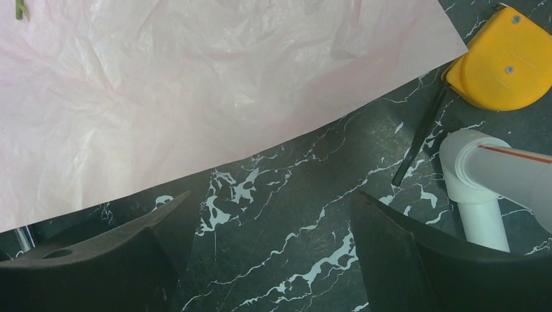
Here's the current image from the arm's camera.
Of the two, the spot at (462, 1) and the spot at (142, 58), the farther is the spot at (142, 58).
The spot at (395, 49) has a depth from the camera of 20cm.
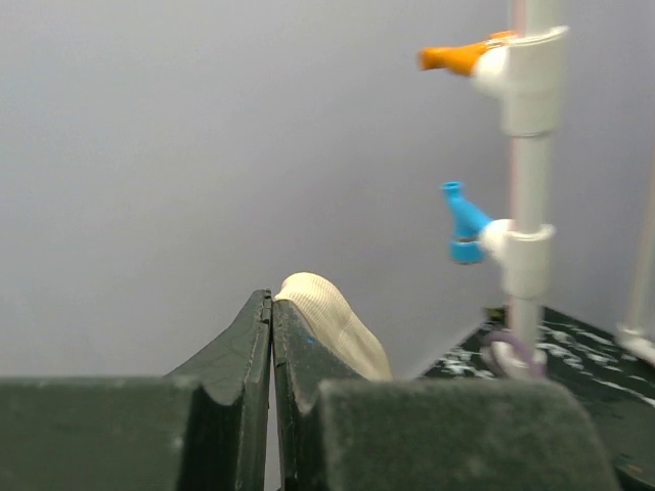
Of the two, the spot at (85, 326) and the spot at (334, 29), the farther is the spot at (334, 29).
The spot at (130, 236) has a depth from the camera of 45cm.
